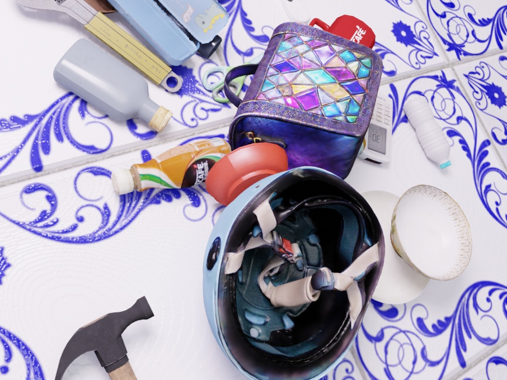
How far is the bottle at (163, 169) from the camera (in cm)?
70.3
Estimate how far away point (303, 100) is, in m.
0.70
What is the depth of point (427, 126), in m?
0.91
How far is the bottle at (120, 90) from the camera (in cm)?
71.6
